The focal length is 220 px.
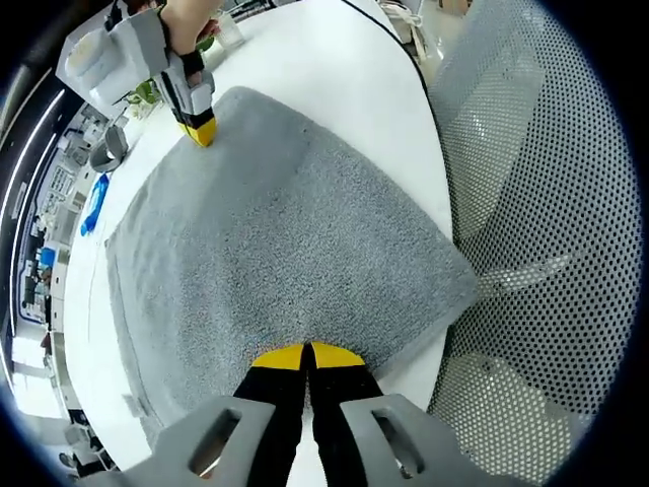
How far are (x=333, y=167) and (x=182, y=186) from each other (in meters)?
0.171

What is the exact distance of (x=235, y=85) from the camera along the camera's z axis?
0.256m

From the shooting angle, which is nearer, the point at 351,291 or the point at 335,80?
the point at 351,291

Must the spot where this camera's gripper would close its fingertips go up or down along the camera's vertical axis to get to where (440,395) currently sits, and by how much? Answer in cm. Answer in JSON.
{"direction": "down", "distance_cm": 3.9}

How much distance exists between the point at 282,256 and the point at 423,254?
0.088 metres

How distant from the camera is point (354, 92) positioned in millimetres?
175

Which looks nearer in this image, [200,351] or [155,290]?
[200,351]

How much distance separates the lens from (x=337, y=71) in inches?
7.76

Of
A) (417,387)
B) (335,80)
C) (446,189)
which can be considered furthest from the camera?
(335,80)

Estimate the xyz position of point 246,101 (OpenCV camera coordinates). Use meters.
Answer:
(-0.089, -0.184, 0.217)

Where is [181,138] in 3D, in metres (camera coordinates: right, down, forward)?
(-0.207, -0.165, 0.247)

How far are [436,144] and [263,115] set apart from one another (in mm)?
175

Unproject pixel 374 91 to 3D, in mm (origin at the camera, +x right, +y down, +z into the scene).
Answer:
(58, -156, 170)

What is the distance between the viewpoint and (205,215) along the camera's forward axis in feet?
0.568

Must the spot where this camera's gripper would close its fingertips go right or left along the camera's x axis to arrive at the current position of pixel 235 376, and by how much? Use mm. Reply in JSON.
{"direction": "left", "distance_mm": 51}

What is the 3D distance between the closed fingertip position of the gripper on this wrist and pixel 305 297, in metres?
0.021

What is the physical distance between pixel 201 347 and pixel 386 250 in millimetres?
148

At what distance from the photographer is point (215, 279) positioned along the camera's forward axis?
0.147 metres

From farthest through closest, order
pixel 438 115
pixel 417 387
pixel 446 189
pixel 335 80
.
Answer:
pixel 335 80 > pixel 438 115 > pixel 446 189 > pixel 417 387

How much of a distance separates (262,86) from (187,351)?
12.56 inches

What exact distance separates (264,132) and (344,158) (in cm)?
9.1

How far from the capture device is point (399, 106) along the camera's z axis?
0.157 meters

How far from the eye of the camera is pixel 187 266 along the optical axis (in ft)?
0.520

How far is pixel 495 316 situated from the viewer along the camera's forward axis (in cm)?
8.3

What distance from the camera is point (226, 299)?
138mm

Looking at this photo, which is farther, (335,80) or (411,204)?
(335,80)

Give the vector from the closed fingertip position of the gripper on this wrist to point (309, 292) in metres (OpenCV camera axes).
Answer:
(-0.002, -0.023, 0.001)
